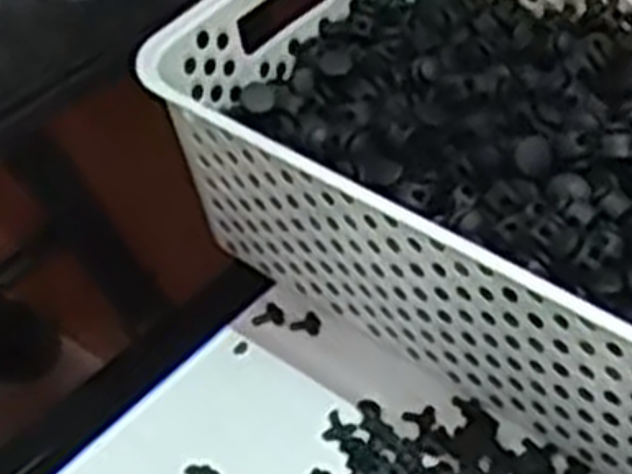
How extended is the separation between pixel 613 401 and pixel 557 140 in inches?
4.38

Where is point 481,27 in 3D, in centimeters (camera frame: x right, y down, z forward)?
(8.1, -10.2, 62.8)

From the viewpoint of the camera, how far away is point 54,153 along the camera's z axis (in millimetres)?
698

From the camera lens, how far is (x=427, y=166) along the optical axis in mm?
548

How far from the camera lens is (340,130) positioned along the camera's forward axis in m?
0.56

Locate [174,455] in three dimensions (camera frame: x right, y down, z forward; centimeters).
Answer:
(-6.1, 9.5, 55.2)

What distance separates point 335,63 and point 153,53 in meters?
0.10

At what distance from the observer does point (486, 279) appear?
48.2 centimetres

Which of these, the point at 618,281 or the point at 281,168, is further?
the point at 281,168

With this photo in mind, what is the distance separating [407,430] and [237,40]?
202 millimetres

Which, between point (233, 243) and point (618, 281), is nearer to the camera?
point (618, 281)

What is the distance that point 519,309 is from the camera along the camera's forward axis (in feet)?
1.57

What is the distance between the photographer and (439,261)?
495 mm

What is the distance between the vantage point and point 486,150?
21.36 inches

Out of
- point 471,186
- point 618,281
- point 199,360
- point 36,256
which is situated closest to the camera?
point 618,281

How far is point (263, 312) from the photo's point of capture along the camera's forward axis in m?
0.61

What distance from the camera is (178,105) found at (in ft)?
1.84

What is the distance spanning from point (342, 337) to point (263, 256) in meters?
0.05

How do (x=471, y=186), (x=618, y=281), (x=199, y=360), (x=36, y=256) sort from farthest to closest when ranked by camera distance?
(x=36, y=256) > (x=199, y=360) > (x=471, y=186) > (x=618, y=281)

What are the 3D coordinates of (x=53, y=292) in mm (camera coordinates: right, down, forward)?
(-287, 61, 1405)

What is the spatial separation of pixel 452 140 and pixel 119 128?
0.53 m

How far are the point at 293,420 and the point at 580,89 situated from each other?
19.1cm
